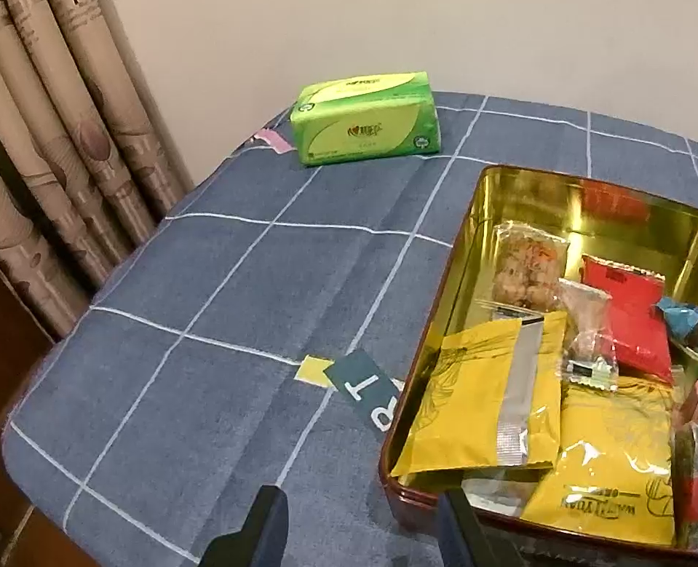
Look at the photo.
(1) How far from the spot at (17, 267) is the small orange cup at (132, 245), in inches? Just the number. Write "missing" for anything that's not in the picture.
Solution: missing
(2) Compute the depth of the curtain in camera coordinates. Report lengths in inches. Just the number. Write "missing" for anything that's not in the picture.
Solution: 21.7
